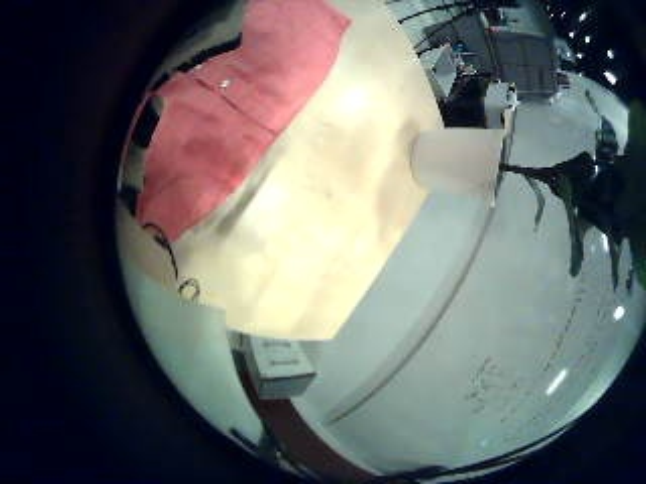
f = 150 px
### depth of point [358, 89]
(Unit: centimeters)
22 cm

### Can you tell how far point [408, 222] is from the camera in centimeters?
46 cm

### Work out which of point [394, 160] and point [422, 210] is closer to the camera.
point [394, 160]

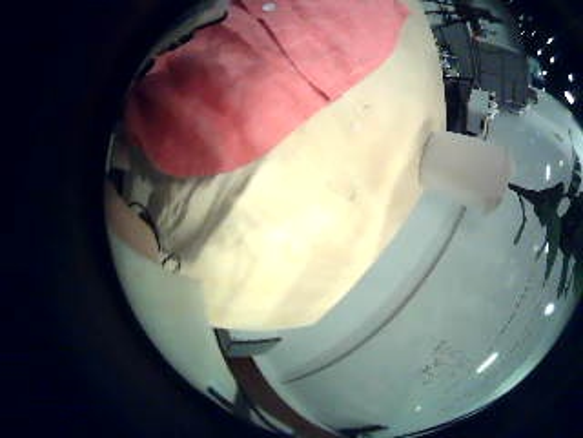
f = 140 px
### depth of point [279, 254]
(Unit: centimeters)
15 cm

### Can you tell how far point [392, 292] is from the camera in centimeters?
64 cm

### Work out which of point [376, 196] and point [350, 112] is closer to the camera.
point [350, 112]

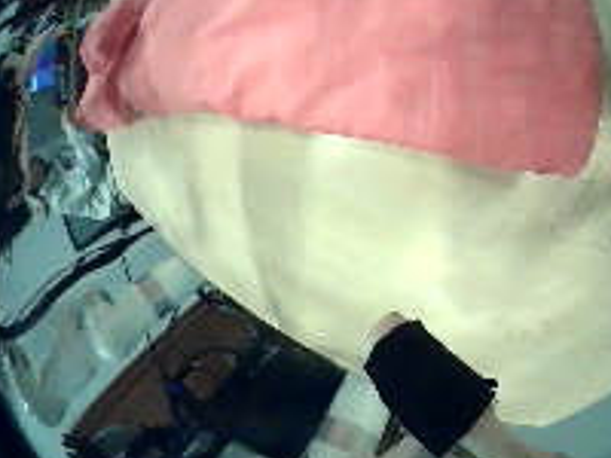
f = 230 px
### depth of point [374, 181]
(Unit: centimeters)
15 cm

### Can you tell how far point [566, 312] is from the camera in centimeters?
10 cm

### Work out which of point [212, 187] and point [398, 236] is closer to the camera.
point [398, 236]

